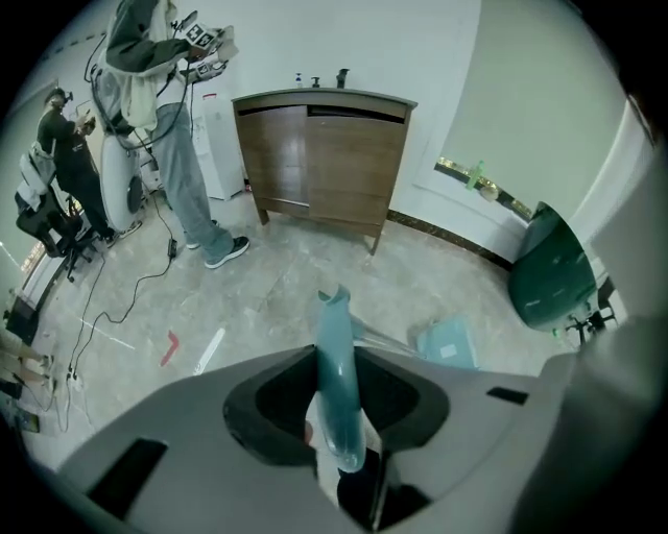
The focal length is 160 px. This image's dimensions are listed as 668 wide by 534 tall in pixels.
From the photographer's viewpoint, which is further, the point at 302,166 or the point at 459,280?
the point at 459,280

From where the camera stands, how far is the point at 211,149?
0.876 meters

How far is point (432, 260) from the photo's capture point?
1002 millimetres

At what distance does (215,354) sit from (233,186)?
56.54 inches

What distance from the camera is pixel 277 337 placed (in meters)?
0.603

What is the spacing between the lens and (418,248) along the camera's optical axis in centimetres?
105.8

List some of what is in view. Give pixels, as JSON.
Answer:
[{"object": "handle", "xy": [338, 386]}, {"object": "pan", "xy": [448, 341]}]

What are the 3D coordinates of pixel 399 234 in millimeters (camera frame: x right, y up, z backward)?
(505, 273, -1142)

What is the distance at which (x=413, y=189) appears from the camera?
39.02 inches

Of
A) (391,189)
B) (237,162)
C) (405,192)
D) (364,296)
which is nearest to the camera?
(391,189)

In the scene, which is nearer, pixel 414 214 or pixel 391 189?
pixel 391 189

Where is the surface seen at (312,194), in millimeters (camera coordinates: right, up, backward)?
(-102, 369, -724)

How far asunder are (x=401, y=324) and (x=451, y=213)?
96.3cm

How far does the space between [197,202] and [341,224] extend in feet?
2.302

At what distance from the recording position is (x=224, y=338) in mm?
562

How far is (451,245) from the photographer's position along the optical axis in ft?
3.778

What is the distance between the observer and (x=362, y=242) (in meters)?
1.027

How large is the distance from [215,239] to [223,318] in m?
0.405
